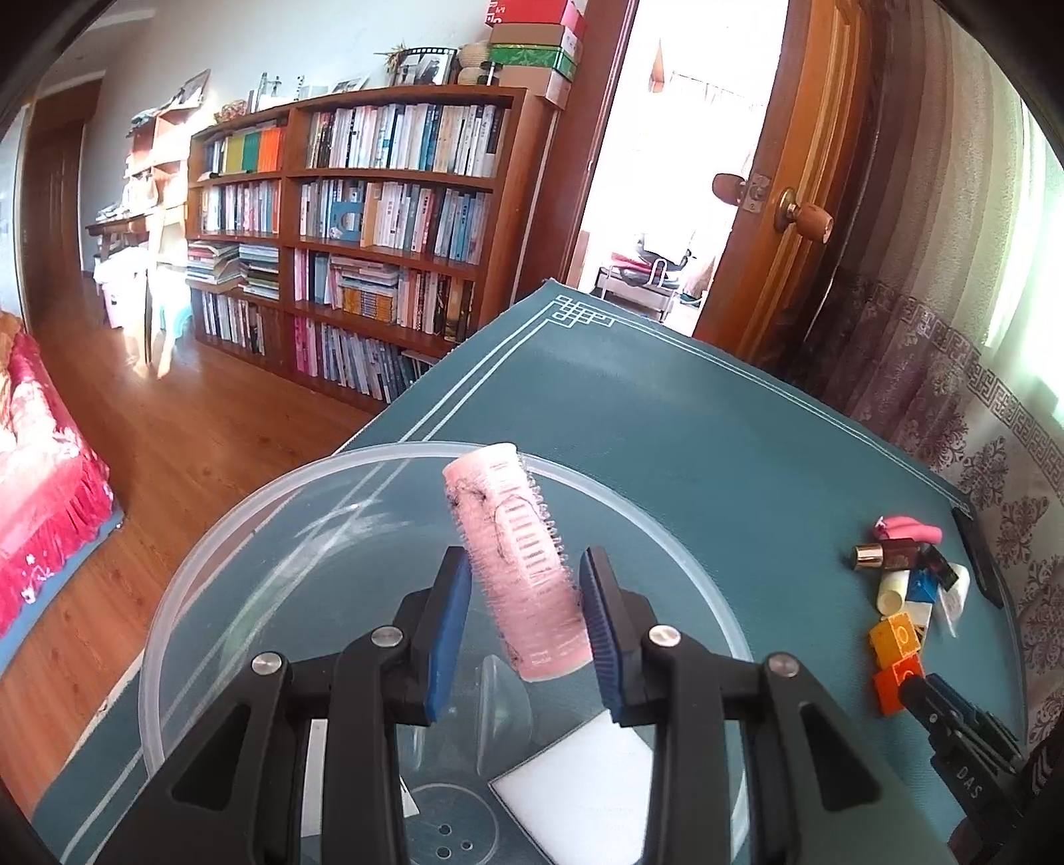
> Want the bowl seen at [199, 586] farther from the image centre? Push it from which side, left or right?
right
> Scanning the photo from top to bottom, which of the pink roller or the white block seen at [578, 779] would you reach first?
the pink roller
